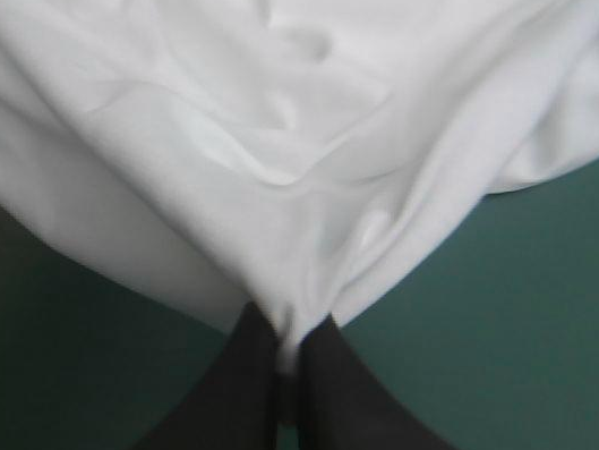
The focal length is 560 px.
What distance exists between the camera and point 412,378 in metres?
0.259

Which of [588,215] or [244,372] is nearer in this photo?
[244,372]

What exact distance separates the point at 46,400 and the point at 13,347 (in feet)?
0.092

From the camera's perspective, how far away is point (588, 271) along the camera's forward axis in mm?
269

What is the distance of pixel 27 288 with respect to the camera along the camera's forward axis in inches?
9.97

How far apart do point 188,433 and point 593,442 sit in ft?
0.814

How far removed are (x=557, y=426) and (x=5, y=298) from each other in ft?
0.834

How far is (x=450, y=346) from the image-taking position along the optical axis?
0.861ft

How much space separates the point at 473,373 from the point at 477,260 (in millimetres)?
51

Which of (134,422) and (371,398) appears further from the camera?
(134,422)

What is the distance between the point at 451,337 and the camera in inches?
10.35

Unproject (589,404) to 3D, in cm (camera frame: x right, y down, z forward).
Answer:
(13.0, 8.0, 26.4)

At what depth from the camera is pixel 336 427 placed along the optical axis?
0.075 meters

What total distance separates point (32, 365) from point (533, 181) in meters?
0.246

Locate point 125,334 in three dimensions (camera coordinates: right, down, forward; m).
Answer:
(-0.079, 0.049, 0.253)

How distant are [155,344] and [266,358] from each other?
6.80 inches

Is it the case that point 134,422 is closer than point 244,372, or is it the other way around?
point 244,372

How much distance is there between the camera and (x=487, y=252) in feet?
0.881

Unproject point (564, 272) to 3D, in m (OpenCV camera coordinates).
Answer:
(0.123, 0.022, 0.269)

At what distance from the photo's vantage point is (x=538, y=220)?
0.272 meters

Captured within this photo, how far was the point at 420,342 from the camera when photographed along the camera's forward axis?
261 mm
